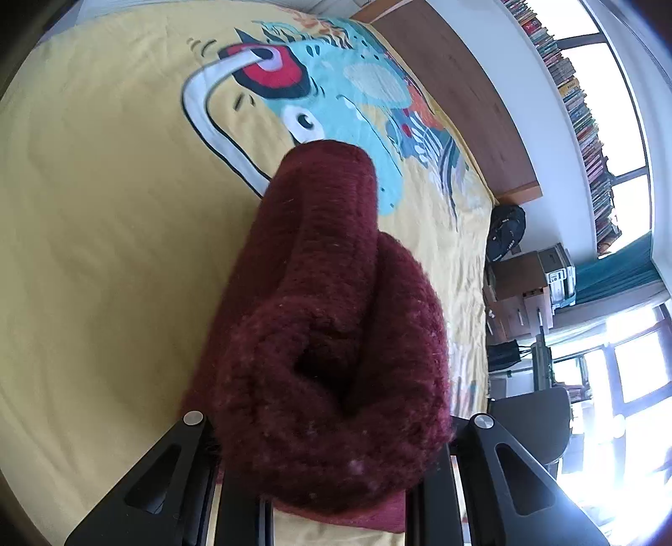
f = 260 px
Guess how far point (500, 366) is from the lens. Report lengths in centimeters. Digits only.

154.2

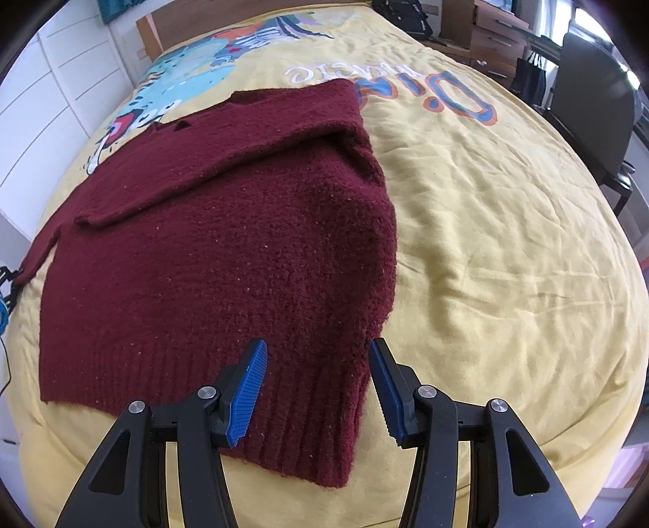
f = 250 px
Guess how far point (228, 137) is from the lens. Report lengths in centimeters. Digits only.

25.0

